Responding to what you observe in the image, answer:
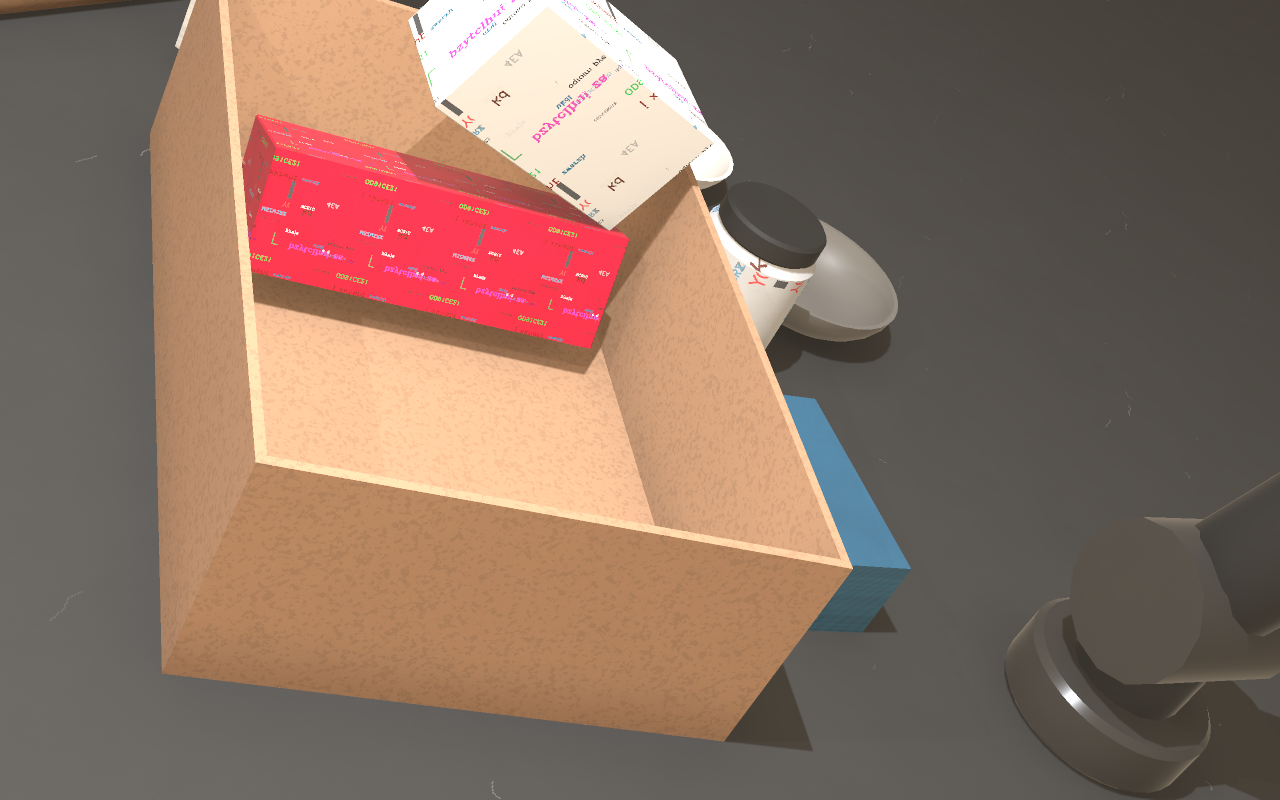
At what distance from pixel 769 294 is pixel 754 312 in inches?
0.57

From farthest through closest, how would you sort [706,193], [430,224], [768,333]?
[706,193]
[768,333]
[430,224]

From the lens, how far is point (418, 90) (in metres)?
0.975

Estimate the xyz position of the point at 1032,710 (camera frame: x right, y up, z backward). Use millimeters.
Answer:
(205, -162, -913)

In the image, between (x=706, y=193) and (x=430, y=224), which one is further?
(x=706, y=193)

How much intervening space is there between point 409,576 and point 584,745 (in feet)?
0.436

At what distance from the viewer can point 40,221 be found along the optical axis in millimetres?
866

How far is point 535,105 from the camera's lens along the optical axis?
860 mm

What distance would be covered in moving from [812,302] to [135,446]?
0.507 m

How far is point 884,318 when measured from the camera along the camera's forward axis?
1.129 metres

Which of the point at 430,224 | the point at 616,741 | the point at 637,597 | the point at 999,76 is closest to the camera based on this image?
the point at 637,597

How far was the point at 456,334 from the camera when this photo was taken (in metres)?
0.946

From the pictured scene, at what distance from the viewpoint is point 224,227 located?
748mm

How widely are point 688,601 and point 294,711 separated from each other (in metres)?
0.167

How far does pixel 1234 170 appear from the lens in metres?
1.749

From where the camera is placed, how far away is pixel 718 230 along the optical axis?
99.1 centimetres

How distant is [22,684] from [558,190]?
379 mm

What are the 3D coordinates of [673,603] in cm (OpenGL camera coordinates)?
(1.4, -8.5, -73.1)

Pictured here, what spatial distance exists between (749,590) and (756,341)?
15.4 centimetres

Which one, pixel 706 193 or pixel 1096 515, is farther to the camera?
pixel 706 193

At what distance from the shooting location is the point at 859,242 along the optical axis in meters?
1.254

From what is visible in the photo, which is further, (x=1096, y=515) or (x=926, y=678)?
(x=1096, y=515)

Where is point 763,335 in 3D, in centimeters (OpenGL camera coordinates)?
(7.2, 3.7, -101.6)
